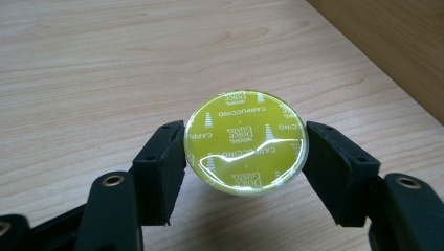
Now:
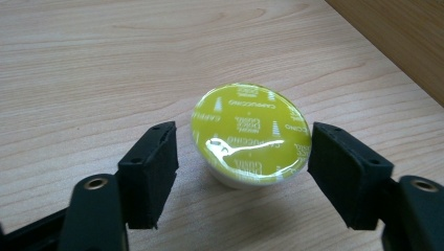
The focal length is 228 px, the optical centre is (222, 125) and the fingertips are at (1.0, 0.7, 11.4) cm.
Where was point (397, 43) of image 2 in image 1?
[393, 60]
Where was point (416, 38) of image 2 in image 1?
[410, 56]
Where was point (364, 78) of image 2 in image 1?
[363, 95]
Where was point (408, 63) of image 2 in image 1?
[405, 79]
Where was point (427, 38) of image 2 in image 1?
[421, 57]
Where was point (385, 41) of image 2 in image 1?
[383, 58]
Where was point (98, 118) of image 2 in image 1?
[116, 138]
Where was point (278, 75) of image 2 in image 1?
[280, 93]
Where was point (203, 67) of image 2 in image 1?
[211, 87]
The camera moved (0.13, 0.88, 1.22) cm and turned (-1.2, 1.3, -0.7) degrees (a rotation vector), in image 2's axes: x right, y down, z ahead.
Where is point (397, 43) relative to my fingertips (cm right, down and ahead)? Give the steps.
In image 1: (393, 60)
Lens distortion: small
With the camera's turn undone = (393, 60) rotated by (1.2, -1.3, 0.7) degrees = (387, 58)
Shift in y = 58 − 43 = 15 px
Pixels from centre = 58 − 125 = -67 px
Depth = (focal length × move down − pixels from centre × move ahead) / shift = (228 × 0.88 − (-67) × 1.22) / 15 = (200.64 − (-81.74)) / 15 = 282.38 / 15 = 18.8 cm
Right of the camera ≈ 14.6 cm
Down from the camera ≈ -6.9 cm
Offset = (right, down, depth) − fingertips = (14.6, -6.9, 18.8) − (1.0, 0.7, 11.4) = (13.6, -7.6, 7.4) cm
Would the fingertips close on that exact spot? no
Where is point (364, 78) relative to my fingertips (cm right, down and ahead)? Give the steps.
In image 1: (363, 95)
Lens distortion: small
With the camera's turn undone = (363, 95) rotated by (1.2, -1.3, 0.7) degrees = (357, 92)
Shift in y = 92 − 78 = 14 px
Pixels from centre = 92 − 125 = -33 px
Depth = (focal length × move down − pixels from centre × move ahead) / shift = (228 × 0.88 − (-33) × 1.22) / 14 = (200.64 − (-40.26)) / 14 = 240.9 / 14 = 17.2 cm
Right of the camera ≈ 10.9 cm
Down from the camera ≈ -3.6 cm
Offset = (right, down, depth) − fingertips = (10.9, -3.6, 17.2) − (1.0, 0.7, 11.4) = (9.9, -4.3, 5.8) cm
Would the fingertips close on that exact spot? no
